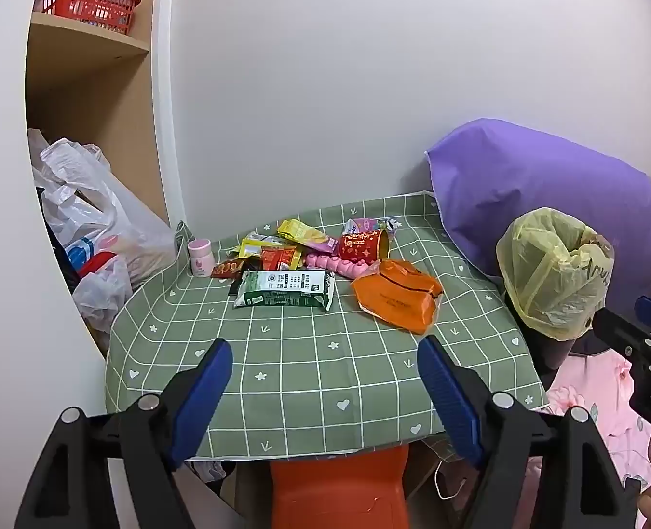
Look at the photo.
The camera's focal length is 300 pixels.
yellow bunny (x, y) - Can't see any yellow bunny
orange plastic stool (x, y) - x=340, y=510
